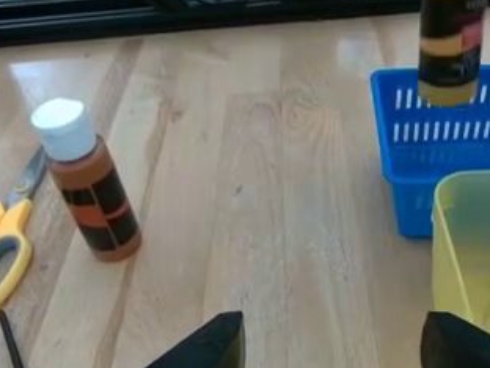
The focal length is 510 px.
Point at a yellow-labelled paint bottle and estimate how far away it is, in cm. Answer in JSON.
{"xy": [456, 29], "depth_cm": 23.8}
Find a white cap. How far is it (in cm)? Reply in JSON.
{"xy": [63, 129], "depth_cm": 25.2}
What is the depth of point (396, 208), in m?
0.29
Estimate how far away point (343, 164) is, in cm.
36.6
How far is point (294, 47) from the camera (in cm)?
48.8
